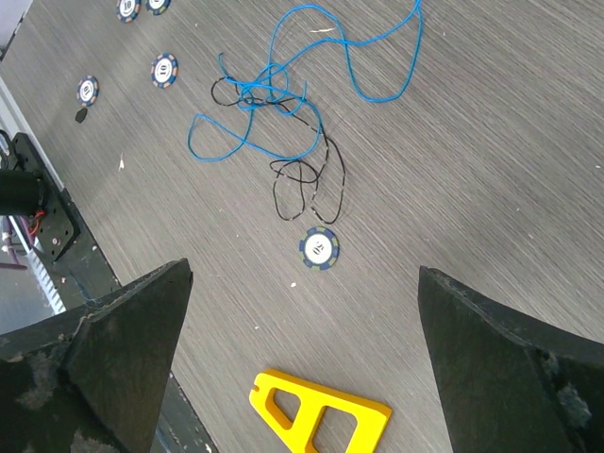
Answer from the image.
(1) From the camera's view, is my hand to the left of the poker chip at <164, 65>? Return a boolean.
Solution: false
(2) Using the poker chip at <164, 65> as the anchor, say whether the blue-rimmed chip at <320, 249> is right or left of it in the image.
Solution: right
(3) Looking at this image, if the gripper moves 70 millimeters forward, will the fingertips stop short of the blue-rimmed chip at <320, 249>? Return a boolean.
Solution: true
